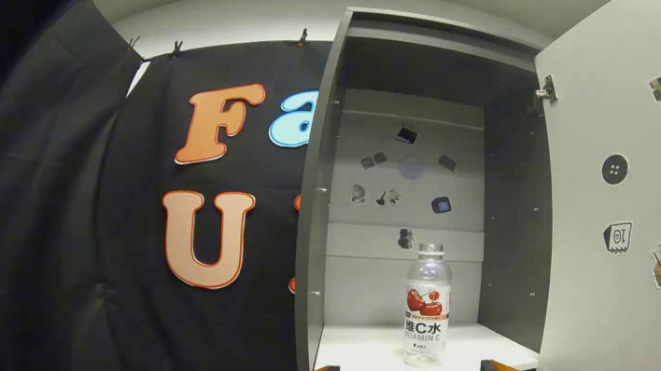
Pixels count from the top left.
If I'm looking through this camera, how far away is the surface at (404, 126) in inches? Round it. around 27 inches
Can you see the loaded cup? no
Find the distance between the white door at pixel (652, 220) and the surface at (574, 116). (Unit: inches) Round it. around 9 inches
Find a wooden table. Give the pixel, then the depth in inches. not in view
